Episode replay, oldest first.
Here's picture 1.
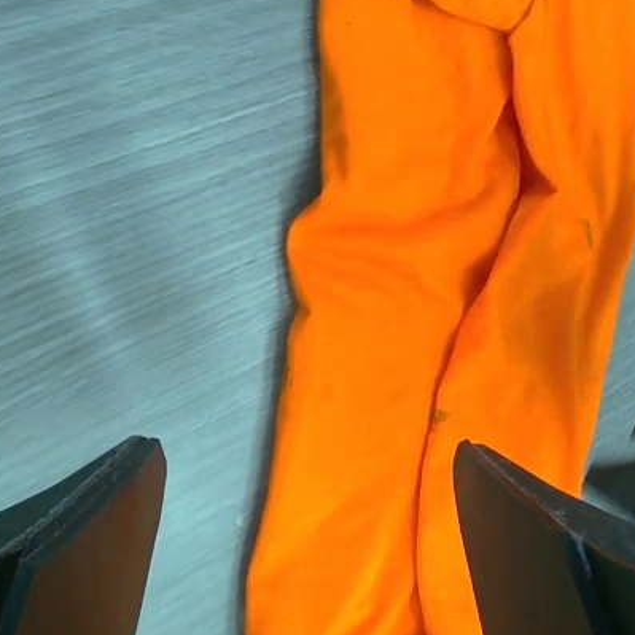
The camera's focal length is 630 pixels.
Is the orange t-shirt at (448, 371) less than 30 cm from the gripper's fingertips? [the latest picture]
Yes
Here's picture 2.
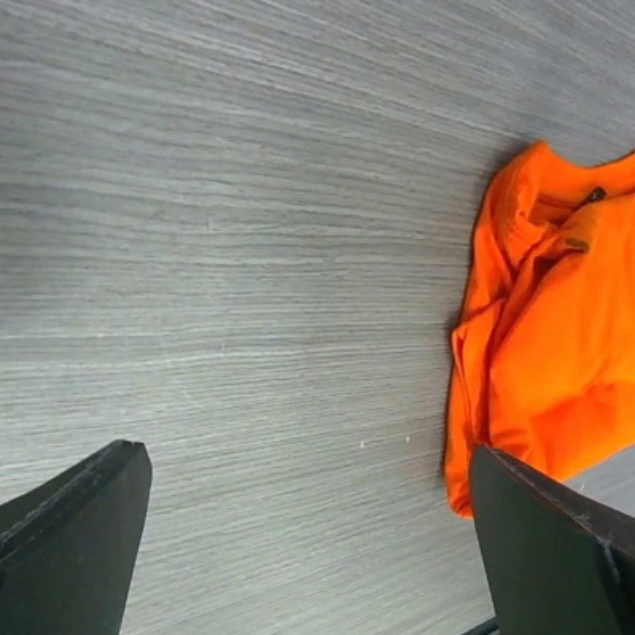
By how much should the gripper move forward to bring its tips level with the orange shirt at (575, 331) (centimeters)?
15.2 cm
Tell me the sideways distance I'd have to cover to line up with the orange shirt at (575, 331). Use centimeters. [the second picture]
Right by 14.3 cm
